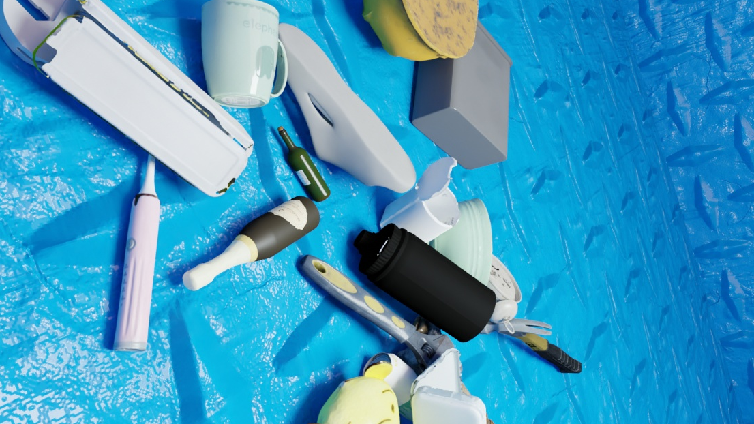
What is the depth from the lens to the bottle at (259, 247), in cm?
67.4
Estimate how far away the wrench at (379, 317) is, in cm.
80.1
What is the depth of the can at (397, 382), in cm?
81.5
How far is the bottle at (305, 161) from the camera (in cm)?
77.9
